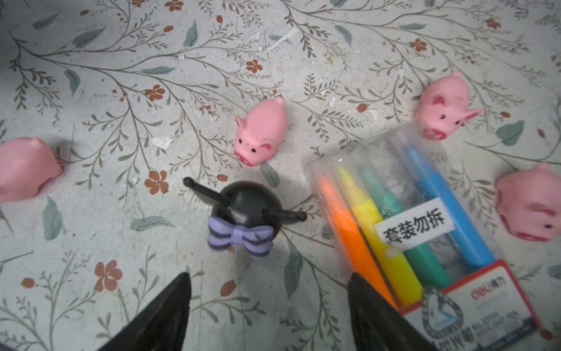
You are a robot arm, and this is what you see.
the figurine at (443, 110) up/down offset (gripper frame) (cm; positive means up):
6
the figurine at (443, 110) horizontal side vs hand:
right
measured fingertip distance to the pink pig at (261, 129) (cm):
9
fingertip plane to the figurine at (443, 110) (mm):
86
